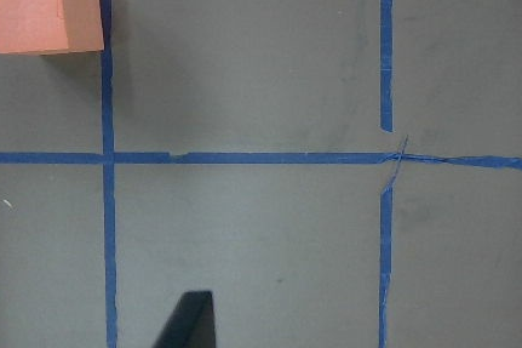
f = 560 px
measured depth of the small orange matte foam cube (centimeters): 43
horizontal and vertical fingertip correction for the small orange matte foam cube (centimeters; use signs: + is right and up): -24, +10
